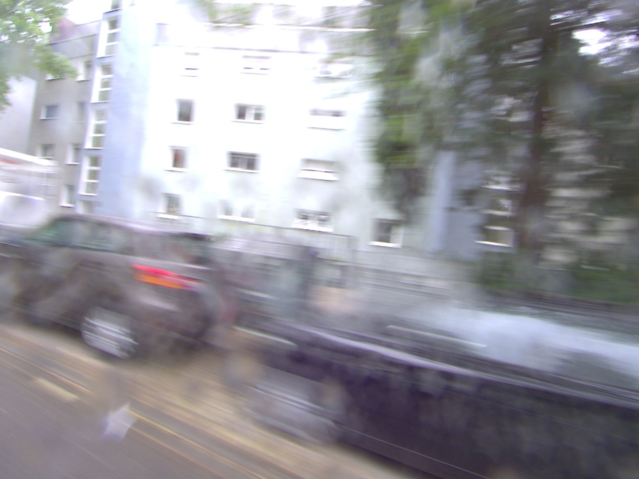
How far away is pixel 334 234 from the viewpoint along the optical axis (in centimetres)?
2167

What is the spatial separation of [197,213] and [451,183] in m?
14.0

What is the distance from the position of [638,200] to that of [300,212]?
48.9 feet

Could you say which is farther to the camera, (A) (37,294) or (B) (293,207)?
(B) (293,207)

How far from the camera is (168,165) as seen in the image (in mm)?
23293

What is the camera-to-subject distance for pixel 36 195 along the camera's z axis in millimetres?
8668

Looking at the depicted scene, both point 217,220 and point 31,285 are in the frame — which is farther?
point 217,220

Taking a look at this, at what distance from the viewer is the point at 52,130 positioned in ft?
88.8

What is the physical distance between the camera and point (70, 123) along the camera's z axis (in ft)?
86.0

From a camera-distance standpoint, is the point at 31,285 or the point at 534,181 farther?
the point at 534,181

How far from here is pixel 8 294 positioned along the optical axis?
492 centimetres

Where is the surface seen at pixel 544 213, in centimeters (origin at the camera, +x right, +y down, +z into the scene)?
(667, -74, 1214)

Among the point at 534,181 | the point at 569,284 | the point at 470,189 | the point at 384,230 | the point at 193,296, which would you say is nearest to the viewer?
the point at 193,296

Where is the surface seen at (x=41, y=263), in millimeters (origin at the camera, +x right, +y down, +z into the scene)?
(-3449, 286, 4704)

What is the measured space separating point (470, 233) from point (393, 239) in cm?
386

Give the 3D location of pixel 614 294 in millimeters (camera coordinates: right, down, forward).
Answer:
(5969, 1088, 8313)

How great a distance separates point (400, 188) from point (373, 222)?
31.9 feet

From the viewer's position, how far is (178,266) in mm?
4576

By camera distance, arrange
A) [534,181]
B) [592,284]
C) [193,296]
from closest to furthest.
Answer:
[193,296] → [592,284] → [534,181]

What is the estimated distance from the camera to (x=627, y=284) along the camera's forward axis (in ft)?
29.7

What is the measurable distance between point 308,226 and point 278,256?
15.8 metres

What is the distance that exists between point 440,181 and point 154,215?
53.4 ft

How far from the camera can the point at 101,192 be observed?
22.9m
